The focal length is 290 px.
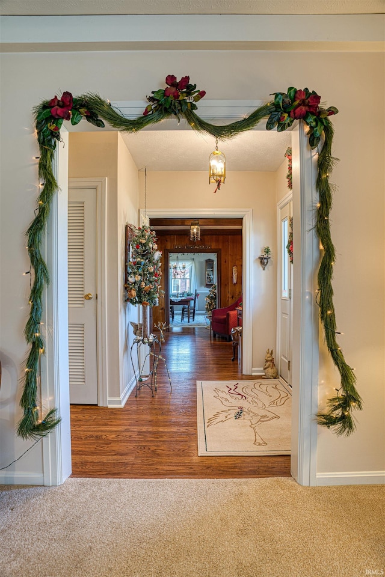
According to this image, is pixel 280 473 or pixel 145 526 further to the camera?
pixel 280 473

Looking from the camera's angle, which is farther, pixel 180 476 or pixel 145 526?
pixel 180 476

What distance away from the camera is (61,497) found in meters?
1.73

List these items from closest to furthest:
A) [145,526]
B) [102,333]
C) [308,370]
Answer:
[145,526] → [308,370] → [102,333]

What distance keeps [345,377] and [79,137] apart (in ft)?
10.5

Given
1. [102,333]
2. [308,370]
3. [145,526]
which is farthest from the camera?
[102,333]

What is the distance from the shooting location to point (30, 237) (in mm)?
1752

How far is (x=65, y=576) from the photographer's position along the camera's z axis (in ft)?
4.15

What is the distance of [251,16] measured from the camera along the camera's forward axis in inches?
68.4

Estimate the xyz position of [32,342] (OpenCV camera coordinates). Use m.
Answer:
(-0.99, 0.33, 1.79)

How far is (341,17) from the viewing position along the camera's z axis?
1.74 meters

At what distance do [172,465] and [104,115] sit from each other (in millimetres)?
2354

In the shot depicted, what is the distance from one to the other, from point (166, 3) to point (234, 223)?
4.36 metres

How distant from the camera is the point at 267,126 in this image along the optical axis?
5.83 feet

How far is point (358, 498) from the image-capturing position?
67.4 inches

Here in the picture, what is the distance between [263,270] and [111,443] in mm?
2857

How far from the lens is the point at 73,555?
4.47 feet

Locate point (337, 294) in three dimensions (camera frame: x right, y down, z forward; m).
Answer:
(0.90, 0.04, 1.81)

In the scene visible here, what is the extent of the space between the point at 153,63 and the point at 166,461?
8.86ft

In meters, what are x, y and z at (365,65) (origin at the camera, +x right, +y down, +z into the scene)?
(1.09, -1.41, 1.83)

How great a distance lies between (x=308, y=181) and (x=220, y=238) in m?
6.43

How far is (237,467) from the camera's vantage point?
203 centimetres
